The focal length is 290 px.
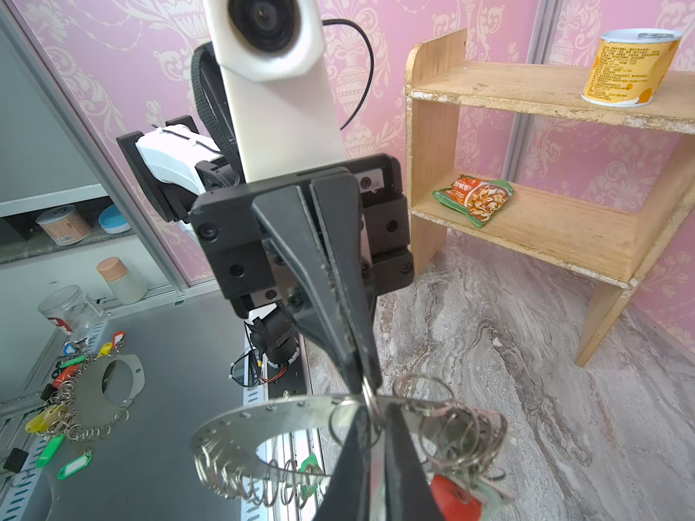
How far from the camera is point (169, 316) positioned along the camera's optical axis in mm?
786

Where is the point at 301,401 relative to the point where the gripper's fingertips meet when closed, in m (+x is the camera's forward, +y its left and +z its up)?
(0.022, 0.026, -0.003)

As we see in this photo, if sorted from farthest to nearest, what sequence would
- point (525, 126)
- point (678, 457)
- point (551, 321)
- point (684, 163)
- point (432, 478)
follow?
point (525, 126)
point (551, 321)
point (678, 457)
point (684, 163)
point (432, 478)

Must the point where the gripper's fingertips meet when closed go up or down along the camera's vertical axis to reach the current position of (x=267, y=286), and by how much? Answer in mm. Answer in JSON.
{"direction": "up", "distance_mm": 36}

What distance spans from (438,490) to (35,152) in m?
0.914

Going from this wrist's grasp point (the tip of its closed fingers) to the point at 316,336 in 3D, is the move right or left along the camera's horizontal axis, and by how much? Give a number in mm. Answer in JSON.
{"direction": "left", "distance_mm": 21}

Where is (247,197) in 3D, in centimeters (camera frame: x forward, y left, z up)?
(13.1, 4.2, 2.6)

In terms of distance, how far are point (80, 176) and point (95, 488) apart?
22.87 inches

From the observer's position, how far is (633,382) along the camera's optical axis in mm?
492

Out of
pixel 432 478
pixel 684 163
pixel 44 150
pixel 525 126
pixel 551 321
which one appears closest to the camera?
pixel 432 478

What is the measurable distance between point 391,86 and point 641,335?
0.743m

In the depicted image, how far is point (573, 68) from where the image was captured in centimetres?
43.8

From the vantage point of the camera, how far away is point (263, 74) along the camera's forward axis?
0.107 m

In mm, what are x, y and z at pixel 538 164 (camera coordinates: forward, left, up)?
(796, -558, 261)

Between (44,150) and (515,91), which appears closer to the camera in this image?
(515,91)

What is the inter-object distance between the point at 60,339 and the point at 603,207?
1238 millimetres

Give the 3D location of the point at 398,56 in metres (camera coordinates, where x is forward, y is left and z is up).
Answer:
(0.641, -0.117, 0.430)

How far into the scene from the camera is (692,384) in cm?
47.3

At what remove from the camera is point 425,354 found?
1.971 ft

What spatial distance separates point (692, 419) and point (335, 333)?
2.353 ft

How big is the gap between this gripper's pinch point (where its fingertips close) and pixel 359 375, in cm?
2.2

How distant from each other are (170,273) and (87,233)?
214 millimetres

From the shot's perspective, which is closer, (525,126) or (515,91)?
(515,91)

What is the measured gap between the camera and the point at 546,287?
0.670 meters

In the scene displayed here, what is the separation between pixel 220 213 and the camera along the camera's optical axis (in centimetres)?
13.1

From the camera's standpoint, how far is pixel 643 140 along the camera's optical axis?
52.2 centimetres

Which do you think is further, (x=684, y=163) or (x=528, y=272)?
(x=528, y=272)
